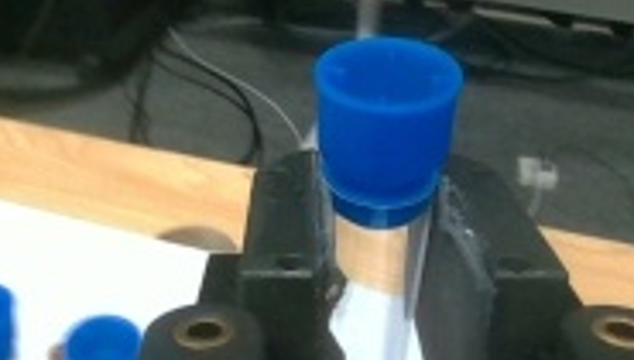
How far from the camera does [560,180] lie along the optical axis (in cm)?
150.4

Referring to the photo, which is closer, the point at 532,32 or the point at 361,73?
the point at 361,73

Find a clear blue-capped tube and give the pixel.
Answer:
(361, 351)

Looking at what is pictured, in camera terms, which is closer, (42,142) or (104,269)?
(104,269)

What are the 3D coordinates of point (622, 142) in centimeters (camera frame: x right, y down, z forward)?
(66.0, -8.2, 163.0)

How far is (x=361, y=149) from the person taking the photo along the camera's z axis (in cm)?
7.5

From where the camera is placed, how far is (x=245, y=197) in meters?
0.432

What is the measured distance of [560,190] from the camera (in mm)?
1483

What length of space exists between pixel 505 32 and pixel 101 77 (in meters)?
1.085

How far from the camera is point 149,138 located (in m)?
1.602

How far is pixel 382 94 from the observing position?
3.09 inches

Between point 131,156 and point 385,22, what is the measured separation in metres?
1.698

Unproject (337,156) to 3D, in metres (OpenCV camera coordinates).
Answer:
(0.002, -0.002, 0.078)

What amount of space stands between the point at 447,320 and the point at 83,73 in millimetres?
1718

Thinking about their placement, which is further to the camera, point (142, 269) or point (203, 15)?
point (203, 15)

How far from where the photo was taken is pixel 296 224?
0.081 metres

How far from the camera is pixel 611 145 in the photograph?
1620mm

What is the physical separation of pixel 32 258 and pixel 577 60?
180.8 centimetres
